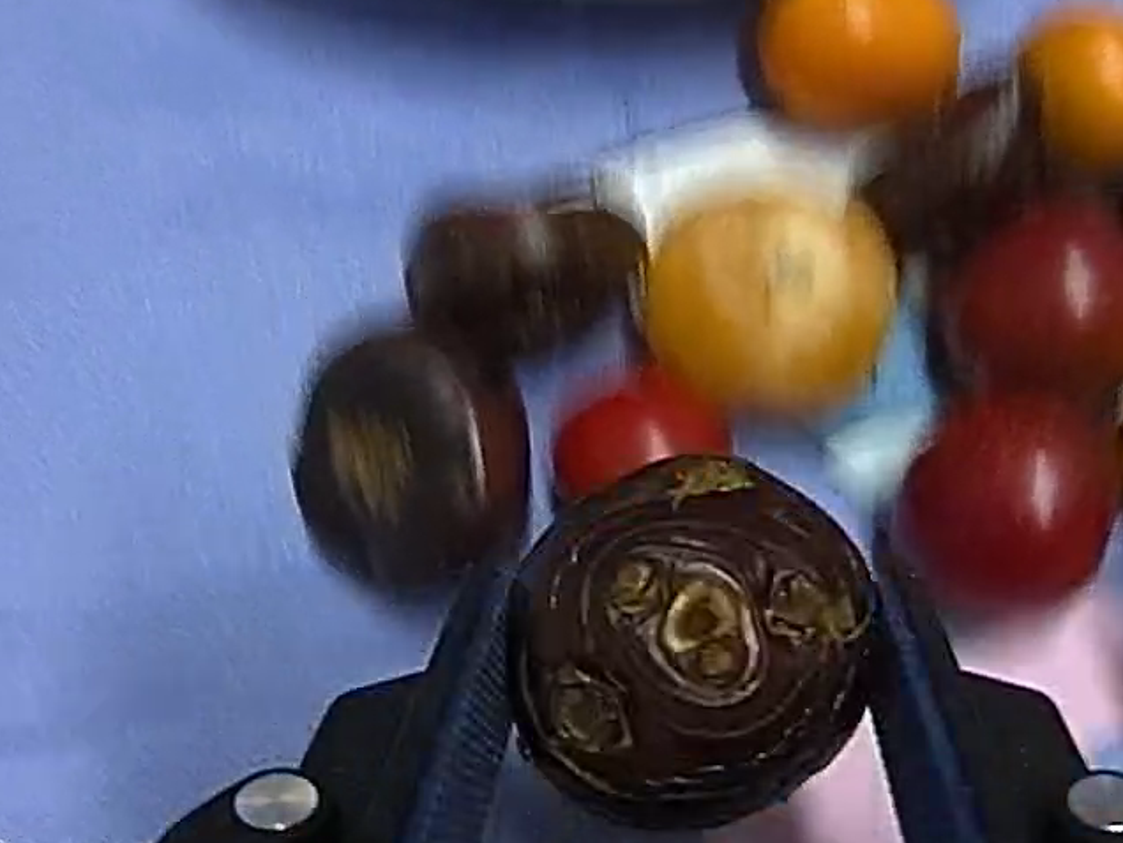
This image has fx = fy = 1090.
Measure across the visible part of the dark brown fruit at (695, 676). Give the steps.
True size ≈ 4.0 cm
Edge pixels: (693, 828), (698, 457)
Size in pixels = √((698 − 693)² + (828 − 457)²) = 371 px
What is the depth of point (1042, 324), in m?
0.175
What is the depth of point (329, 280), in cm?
19.5
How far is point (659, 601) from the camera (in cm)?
10.4
